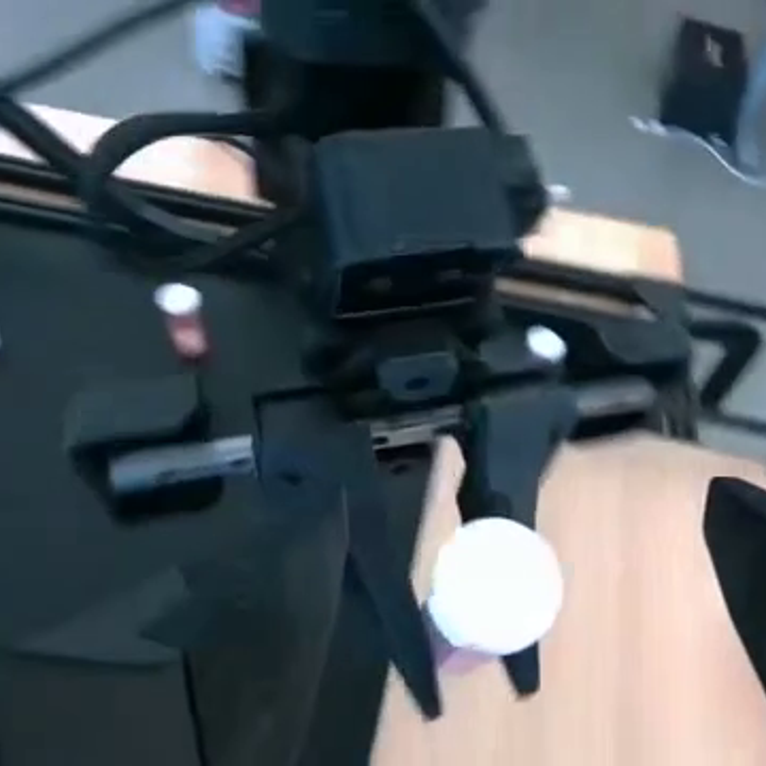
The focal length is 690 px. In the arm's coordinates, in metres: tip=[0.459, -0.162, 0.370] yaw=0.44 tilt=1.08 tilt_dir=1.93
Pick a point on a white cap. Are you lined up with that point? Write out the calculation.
White cap: pixel (494, 598)
Going straight down, the gripper lands at: (484, 600)
Offset right in the image ~ 0.002 m
Offset up in the image ~ 0.000 m
Image right, in the arm's axes = (cos(yaw), sin(yaw)) = (cos(0.44), sin(0.44)) = (0.905, 0.426)
Image up, in the arm's axes = (-sin(yaw), cos(yaw)) = (-0.426, 0.905)
Move = offset right * image right + offset up * image up = 0.002 * (0.905, 0.426) + 0.000 * (-0.426, 0.905) = (0.002, 0.001) m
Target = tip + move = (0.459, -0.162) + (0.002, 0.001) = (0.461, -0.161) m
Distance to move = sqrt(0.002**2 + 0.001**2) = 0.002 m
Lined up (within 0.02 m)? 0.002 < 0.02, so yes
